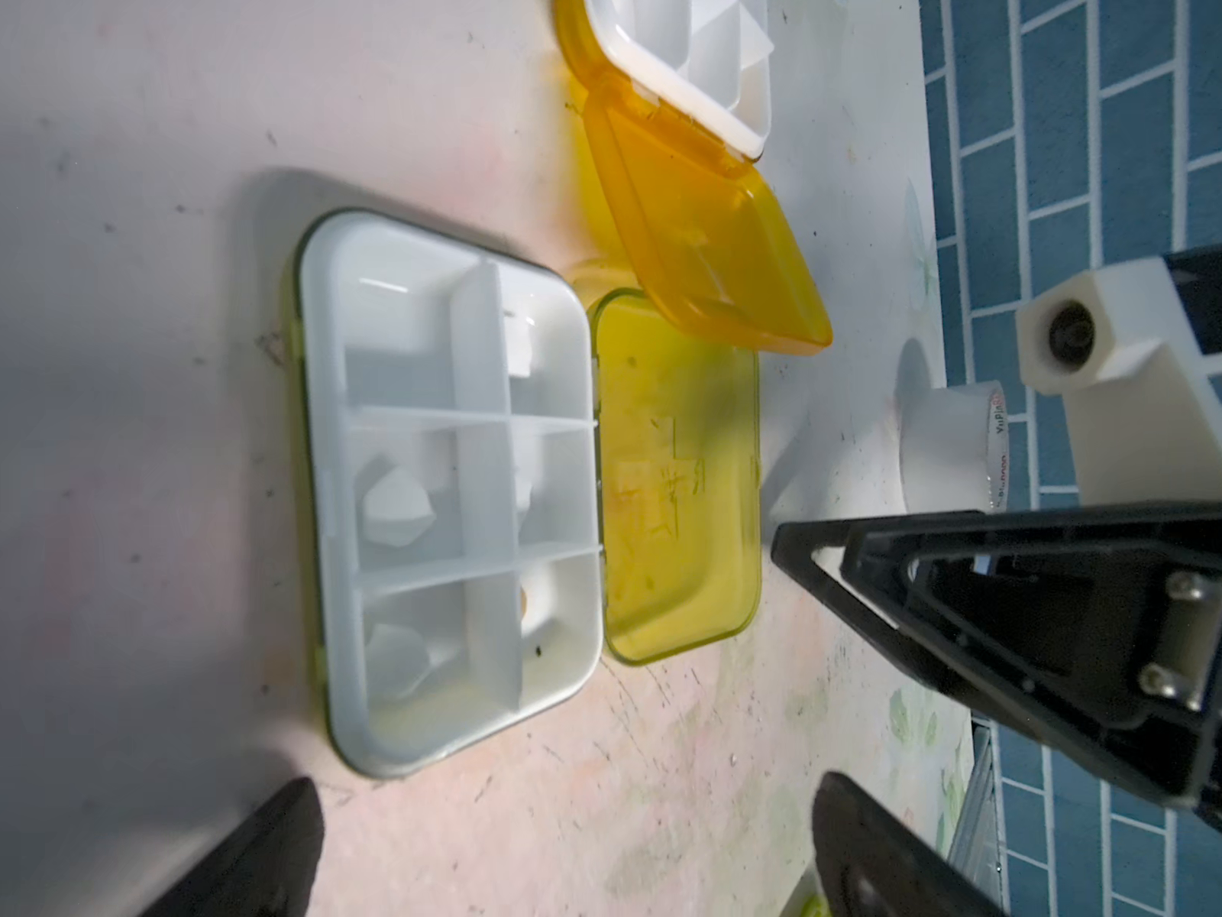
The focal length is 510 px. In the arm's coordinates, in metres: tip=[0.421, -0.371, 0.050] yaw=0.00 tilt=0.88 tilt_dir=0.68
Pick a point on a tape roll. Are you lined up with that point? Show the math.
Tape roll: at (948, 446)
Where the gripper would land if lowered vertically: (499, 745)
Gap right in the image ~ 0.335 m
Gap up in the image ~ 0.085 m
Image right, in the arm's axes = (cos(yaw), sin(yaw)) = (cos(0.00), sin(0.00)) = (1.000, 0.000)
Image up, in the arm's axes = (-sin(yaw), cos(yaw)) = (0.000, 1.000)
Move = gap right * image right + gap up * image up = 0.335 * (1.000, 0.000) + 0.085 * (0.000, 1.000) = (0.335, 0.085) m
Target = tip + move = (0.421, -0.371) + (0.335, 0.085) = (0.756, -0.286) m
Length of the move = sqrt(0.335**2 + 0.085**2) = 0.346 m
Lined up (within 0.02 m)? 0.346 >= 0.02, so no
